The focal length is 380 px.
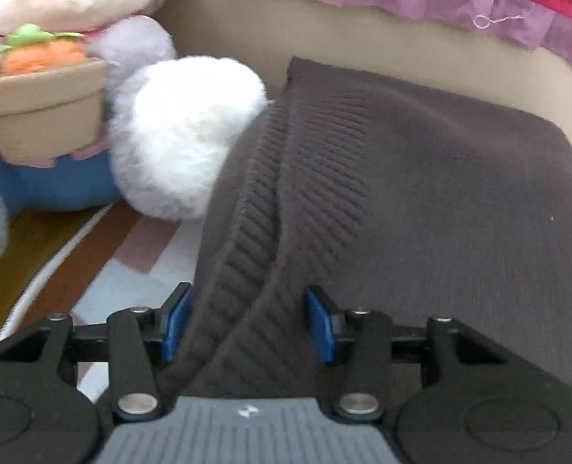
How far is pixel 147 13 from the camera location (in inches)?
10.38

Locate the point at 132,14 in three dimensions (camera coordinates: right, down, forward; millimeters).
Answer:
(-113, -166, 237)

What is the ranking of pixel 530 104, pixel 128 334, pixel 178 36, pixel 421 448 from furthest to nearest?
pixel 178 36
pixel 530 104
pixel 128 334
pixel 421 448

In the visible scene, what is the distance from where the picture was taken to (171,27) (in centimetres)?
36.3

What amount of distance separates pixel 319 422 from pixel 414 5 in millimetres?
319

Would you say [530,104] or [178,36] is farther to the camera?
[178,36]

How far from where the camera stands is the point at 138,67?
0.218 m

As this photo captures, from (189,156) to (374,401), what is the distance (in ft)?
0.627

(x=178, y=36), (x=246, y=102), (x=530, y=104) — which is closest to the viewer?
(x=246, y=102)

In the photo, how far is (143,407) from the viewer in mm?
61

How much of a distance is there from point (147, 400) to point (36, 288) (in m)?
0.228

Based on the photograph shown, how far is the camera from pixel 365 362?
0.262 feet

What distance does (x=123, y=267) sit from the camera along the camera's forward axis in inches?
10.80

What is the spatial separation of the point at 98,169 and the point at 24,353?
0.219m

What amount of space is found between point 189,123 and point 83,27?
10.8 cm

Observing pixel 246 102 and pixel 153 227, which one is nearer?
pixel 246 102

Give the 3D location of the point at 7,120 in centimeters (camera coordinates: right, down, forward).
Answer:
(-16.6, -6.7, 17.7)

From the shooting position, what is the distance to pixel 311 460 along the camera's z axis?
5.3 centimetres

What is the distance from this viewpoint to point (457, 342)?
0.091 metres

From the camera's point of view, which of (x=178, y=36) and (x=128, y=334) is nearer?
(x=128, y=334)

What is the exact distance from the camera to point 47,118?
0.191 meters

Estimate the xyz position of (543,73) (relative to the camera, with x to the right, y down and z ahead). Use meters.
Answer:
(0.239, -0.138, 0.263)

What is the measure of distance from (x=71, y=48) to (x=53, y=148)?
2.64 inches
